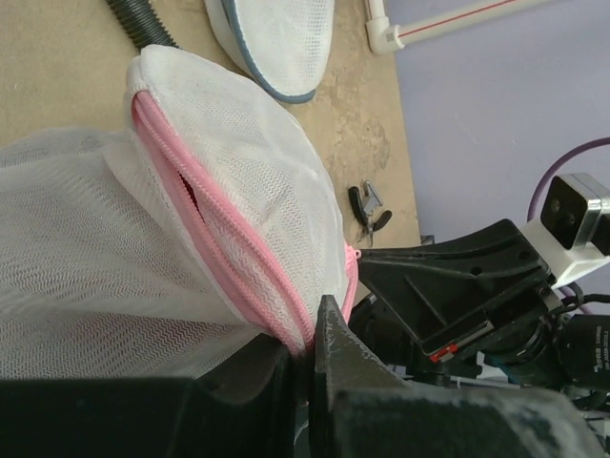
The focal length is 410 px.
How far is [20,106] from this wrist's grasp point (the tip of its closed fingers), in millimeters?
228

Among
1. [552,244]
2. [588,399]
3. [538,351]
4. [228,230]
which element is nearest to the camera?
[228,230]

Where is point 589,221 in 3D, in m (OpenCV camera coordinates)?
(0.183, -0.005, 0.248)

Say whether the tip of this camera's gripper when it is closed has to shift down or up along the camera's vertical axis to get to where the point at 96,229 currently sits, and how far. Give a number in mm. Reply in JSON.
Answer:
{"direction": "up", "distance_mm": 26}

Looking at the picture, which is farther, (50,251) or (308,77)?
(308,77)

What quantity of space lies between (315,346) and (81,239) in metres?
0.081

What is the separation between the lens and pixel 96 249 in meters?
0.128

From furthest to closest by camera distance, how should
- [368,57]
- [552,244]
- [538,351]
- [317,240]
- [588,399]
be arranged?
1. [368,57]
2. [588,399]
3. [538,351]
4. [552,244]
5. [317,240]

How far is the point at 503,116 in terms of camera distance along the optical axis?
0.642 m

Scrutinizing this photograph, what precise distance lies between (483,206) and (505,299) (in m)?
0.482

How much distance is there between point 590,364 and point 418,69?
1.850 ft

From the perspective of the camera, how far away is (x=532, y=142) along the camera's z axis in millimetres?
628

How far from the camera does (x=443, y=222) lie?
75.0cm

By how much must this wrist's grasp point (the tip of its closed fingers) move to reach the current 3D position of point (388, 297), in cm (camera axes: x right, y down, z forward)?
(5.4, 2.0, 12.6)

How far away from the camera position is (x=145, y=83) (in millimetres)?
115

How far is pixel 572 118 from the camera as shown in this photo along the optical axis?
0.587 metres

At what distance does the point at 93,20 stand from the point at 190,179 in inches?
9.97

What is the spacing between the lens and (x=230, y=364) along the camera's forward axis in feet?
0.283

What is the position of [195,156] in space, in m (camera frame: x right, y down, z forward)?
(-0.029, -0.019, 0.112)

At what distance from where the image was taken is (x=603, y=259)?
0.252m

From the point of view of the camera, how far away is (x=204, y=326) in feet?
0.406

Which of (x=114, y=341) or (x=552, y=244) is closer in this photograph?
(x=114, y=341)

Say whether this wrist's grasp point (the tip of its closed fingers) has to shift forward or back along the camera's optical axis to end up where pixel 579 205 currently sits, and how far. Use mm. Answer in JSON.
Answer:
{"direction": "forward", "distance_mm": 101}

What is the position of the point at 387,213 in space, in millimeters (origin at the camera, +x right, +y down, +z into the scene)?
(128, -24, 625)

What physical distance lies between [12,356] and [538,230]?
30.5cm

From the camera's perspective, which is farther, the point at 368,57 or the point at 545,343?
the point at 368,57

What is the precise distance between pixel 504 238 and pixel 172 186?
240 mm
